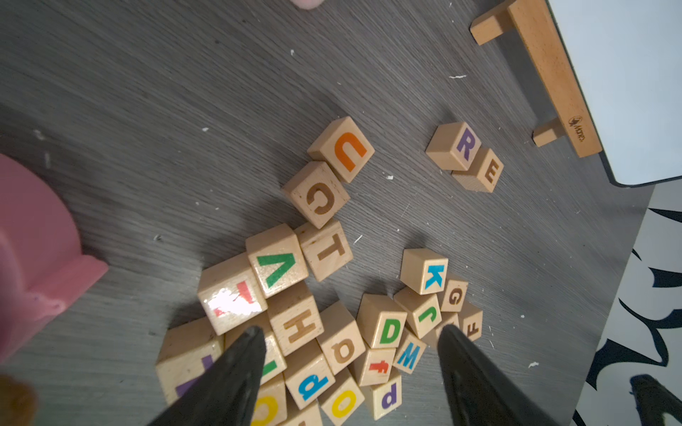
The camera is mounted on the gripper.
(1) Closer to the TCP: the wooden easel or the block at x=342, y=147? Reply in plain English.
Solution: From the fingertips, the nearer of the wooden easel and the block at x=342, y=147 is the block.
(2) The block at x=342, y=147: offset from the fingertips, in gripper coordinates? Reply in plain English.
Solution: The TCP reaches the block at x=342, y=147 after a tool-frame translation of 0.1 inches to the left, 2.0 inches up and 3.5 inches forward.
